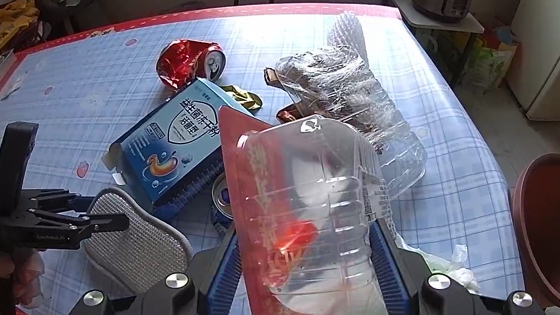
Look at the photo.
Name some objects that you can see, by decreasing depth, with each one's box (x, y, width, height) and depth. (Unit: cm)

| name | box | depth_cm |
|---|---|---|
| white plastic bag | [461, 47, 54, 45] | 130.6 |
| crushed red can | [156, 40, 70, 50] | 41.4 |
| blue cardboard box | [102, 79, 145, 142] | 29.8 |
| blue can | [210, 174, 23, 62] | 28.2 |

